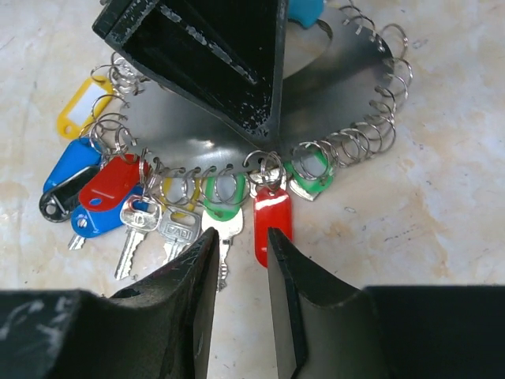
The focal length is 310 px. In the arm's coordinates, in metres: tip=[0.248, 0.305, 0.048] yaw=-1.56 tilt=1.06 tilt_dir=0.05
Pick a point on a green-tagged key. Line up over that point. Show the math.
Green-tagged key: pixel (222, 204)
Where the gripper would land: (249, 237)
Error right in the image ≈ -0.017 m
Error up in the image ≈ 0.020 m
Image right, in the arm's axes = (cos(yaw), sin(yaw)) = (cos(-1.56), sin(-1.56)) = (0.011, -1.000)
Image up, in the arm's axes = (-sin(yaw), cos(yaw)) = (1.000, 0.011)
Move = error right × image right + error up × image up = -0.017 × (0.011, -1.000) + 0.020 × (1.000, 0.011) = (0.020, 0.017) m
New position = tip + move = (0.248, 0.305) + (0.020, 0.017) = (0.268, 0.322) m
Length of the move = √(0.020² + 0.017²) = 0.026 m
Already lined up (within 0.02 m)? 0.026 ≥ 0.02, so no
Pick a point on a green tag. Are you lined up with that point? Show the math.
Green tag: pixel (314, 163)
Where the gripper would land: (249, 237)
Error right in the image ≈ 0.039 m
Error up in the image ≈ 0.045 m
Image right, in the arm's axes = (cos(yaw), sin(yaw)) = (cos(-1.56), sin(-1.56)) = (0.011, -1.000)
Image up, in the arm's axes = (-sin(yaw), cos(yaw)) = (1.000, 0.011)
Move = error right × image right + error up × image up = 0.039 × (0.011, -1.000) + 0.045 × (1.000, 0.011) = (0.045, -0.039) m
New position = tip + move = (0.248, 0.305) + (0.045, -0.039) = (0.293, 0.266) m
Length of the move = √(0.045² + (-0.039)²) = 0.060 m
Lined up (within 0.02 m)? 0.060 ≥ 0.02, so no
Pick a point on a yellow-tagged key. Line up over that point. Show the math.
Yellow-tagged key: pixel (74, 118)
Where the gripper would land: (249, 237)
Error right in the image ≈ -0.119 m
Error up in the image ≈ 0.079 m
Image right, in the arm's axes = (cos(yaw), sin(yaw)) = (cos(-1.56), sin(-1.56)) = (0.011, -1.000)
Image up, in the arm's axes = (-sin(yaw), cos(yaw)) = (1.000, 0.011)
Move = error right × image right + error up × image up = -0.119 × (0.011, -1.000) + 0.079 × (1.000, 0.011) = (0.078, 0.120) m
New position = tip + move = (0.248, 0.305) + (0.078, 0.120) = (0.326, 0.425) m
Length of the move = √(0.078² + 0.120²) = 0.143 m
Already lined up (within 0.02 m)? 0.143 ≥ 0.02, so no
